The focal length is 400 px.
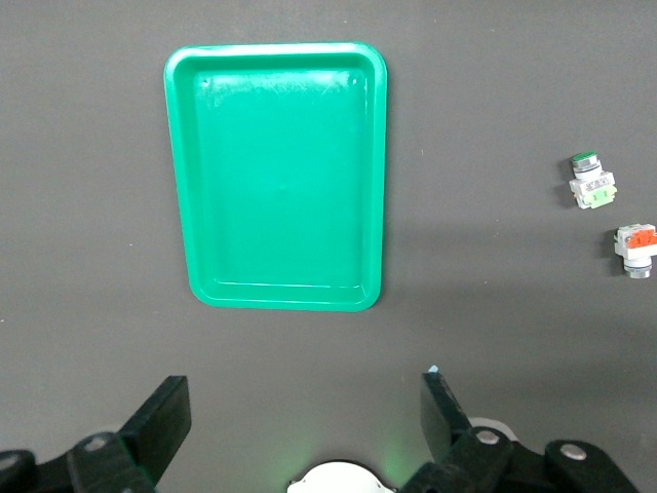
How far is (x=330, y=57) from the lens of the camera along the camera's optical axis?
45.9cm

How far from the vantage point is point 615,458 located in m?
0.61

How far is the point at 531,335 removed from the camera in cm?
55.6

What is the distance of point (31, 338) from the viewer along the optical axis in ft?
2.12

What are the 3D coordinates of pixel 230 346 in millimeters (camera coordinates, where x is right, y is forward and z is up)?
(-156, 611, -147)

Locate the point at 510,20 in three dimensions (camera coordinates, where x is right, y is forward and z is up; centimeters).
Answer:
(20.0, 44.0, 25.7)

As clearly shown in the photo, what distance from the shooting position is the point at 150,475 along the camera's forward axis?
4.75 inches

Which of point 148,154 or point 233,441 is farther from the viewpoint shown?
point 233,441

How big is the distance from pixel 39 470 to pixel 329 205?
1.460 ft

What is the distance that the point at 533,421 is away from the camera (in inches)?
23.62

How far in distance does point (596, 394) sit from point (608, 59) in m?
0.45

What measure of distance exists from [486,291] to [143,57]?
0.54 m

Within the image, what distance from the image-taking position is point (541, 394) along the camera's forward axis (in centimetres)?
58.4

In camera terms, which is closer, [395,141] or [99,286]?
[395,141]

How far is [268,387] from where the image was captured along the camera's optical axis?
62.8 cm

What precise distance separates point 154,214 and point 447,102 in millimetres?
414

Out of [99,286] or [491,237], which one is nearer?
[491,237]

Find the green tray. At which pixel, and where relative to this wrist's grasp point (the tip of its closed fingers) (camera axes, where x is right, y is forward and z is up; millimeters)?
(277, 175), offset (-60, 355, 161)
